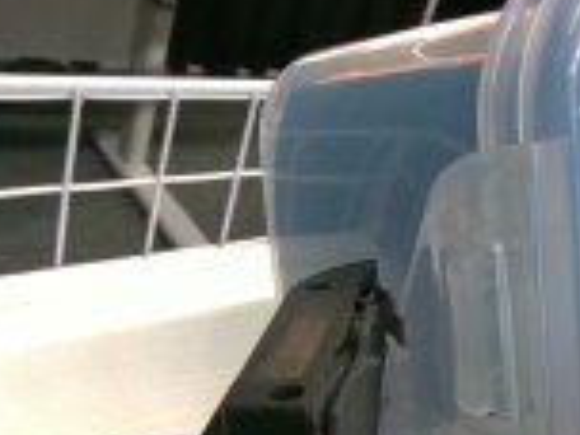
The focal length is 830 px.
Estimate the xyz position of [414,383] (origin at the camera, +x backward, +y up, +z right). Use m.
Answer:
(-0.114, -0.023, 0.017)

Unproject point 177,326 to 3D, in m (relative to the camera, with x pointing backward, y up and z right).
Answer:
(-0.227, -0.029, -0.028)

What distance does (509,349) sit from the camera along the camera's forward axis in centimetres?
9.2

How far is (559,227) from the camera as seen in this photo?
85mm

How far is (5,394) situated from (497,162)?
0.140m

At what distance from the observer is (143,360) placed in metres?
0.213

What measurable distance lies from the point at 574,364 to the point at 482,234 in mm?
18

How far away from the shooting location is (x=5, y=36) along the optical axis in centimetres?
169.1

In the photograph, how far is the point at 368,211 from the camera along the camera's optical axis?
0.418 feet

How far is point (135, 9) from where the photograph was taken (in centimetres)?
177.5

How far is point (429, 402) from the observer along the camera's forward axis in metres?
0.110

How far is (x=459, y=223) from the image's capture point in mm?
96

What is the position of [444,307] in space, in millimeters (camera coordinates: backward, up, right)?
(-101, -11, 19)

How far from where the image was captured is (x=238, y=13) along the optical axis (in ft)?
6.417
